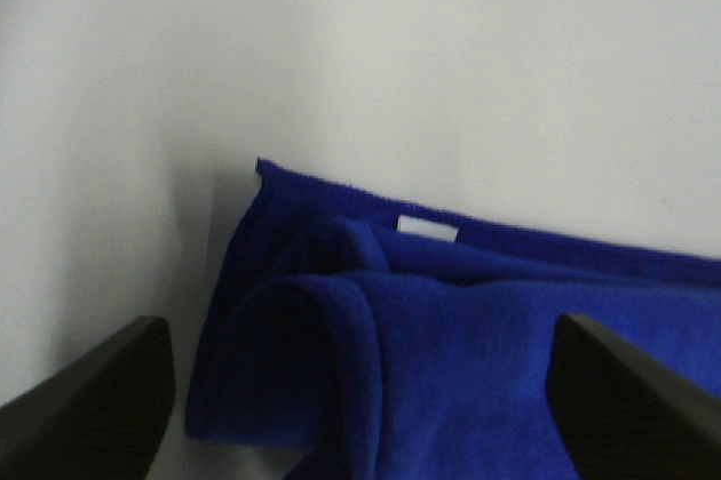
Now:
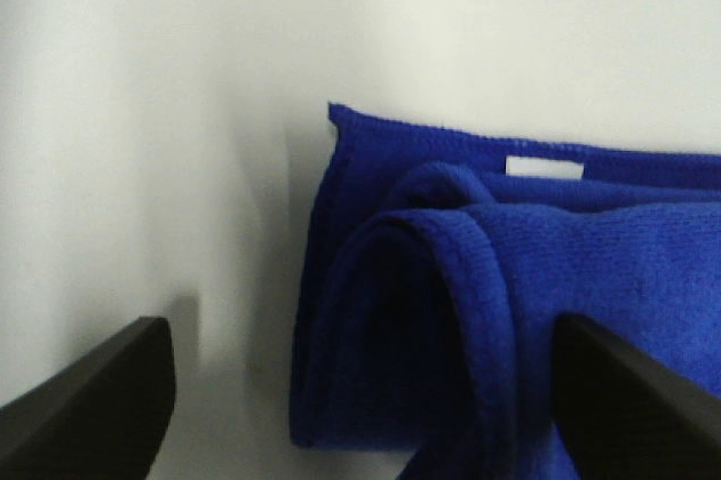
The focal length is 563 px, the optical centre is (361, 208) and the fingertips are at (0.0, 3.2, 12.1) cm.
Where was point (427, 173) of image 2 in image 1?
[331, 224]
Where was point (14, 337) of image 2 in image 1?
out of view
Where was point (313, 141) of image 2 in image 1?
[239, 182]
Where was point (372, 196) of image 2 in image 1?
[282, 233]
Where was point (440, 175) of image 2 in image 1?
[340, 229]
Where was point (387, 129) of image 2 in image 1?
[304, 183]
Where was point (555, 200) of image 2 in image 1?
[430, 262]
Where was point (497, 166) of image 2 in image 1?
[390, 222]
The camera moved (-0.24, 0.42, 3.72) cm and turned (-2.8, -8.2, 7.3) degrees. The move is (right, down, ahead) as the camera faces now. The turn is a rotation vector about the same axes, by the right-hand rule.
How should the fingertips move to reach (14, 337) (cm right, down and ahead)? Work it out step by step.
Match in image 1: out of view, so can't triangulate
Depth by eye: about 14.6 cm
Right of the camera = (x - centre x) * depth / focal length = (14 - 361) * 14.6 / 563 = -9.0 cm
Down from the camera = (y - centre y) * depth / focal length = (337 - 208) * 14.6 / 563 = 3.3 cm
Offset = (right, down, depth) - fingertips = (-9.0, 3.3, 14.6) - (0.0, 3.2, 12.1) = (-9.0, 0.1, 2.5) cm
If I closed now, would that point be between the fingertips? no
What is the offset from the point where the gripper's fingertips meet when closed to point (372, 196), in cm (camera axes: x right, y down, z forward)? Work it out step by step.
Match in image 1: (282, 233)
Lens distortion: small, but the parallax is too slight for a reliable depth
Depth by eye: about 16.1 cm
Right of the camera = (x - centre x) * depth / focal length = (372 - 361) * 16.1 / 563 = 0.3 cm
Down from the camera = (y - centre y) * depth / focal length = (196 - 208) * 16.1 / 563 = -0.3 cm
Offset = (right, down, depth) - fingertips = (0.3, -0.3, 16.1) - (0.0, 3.2, 12.1) = (0.3, -3.5, 4.0) cm
If I closed now, would that point be between the fingertips? no
